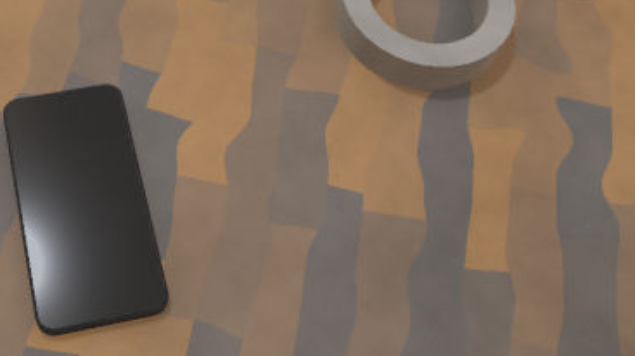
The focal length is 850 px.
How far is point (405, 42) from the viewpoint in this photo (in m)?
0.537

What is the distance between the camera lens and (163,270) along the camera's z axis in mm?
464

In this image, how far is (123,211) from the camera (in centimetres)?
46.8

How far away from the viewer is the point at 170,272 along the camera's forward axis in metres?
0.465

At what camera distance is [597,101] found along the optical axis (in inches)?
22.47

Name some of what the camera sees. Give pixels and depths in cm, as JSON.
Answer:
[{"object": "phone", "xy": [83, 211], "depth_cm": 46.3}]

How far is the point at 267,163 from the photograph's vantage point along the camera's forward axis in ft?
1.666
